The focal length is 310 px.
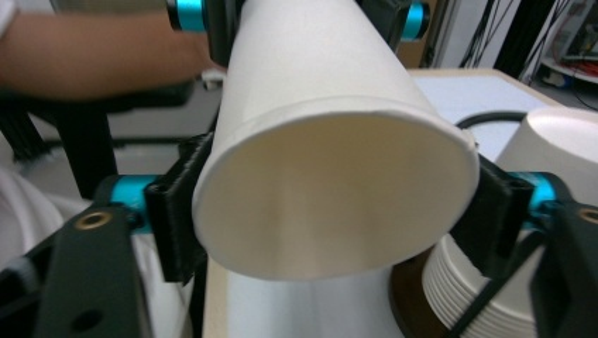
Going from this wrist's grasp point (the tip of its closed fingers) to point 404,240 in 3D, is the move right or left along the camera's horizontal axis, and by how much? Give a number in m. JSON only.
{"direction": "right", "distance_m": 0.024}

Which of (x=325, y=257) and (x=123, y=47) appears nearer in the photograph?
(x=325, y=257)

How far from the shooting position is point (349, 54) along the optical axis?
0.252ft

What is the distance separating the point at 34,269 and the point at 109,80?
0.31 metres

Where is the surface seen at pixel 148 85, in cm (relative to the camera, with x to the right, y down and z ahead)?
(-16.6, -9.2, 33.8)

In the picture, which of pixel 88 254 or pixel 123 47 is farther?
pixel 123 47

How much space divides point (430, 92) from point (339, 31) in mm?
494

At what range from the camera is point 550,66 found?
2.35m

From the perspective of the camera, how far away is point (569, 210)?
0.236 ft

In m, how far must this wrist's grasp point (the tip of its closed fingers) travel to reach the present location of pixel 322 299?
0.14

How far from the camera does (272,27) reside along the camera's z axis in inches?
3.69

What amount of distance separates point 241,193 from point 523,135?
0.13 meters

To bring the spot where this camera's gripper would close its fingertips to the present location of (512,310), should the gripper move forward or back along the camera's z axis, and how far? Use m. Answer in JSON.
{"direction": "forward", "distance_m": 0.045}

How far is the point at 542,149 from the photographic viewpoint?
5.09 inches

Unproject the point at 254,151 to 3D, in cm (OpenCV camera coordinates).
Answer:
(-1.0, -0.4, 7.0)

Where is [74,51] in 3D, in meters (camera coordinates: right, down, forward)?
(-0.222, -0.116, 0.301)

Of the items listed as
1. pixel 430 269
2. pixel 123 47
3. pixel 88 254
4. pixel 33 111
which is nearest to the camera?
pixel 88 254

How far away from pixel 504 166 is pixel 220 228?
141 millimetres

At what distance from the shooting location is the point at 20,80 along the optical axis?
310 millimetres

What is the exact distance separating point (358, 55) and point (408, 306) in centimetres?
18.5

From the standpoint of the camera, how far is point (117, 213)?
72 millimetres

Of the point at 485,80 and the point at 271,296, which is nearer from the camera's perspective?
the point at 271,296

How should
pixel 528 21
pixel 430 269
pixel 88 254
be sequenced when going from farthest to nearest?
pixel 528 21 > pixel 430 269 > pixel 88 254

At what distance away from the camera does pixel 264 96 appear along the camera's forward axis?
0.225ft

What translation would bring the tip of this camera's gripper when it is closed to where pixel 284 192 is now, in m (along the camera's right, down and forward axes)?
(-0.013, 0.000, -0.030)

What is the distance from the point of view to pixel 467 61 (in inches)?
48.87

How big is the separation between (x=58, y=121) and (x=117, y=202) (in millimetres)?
373
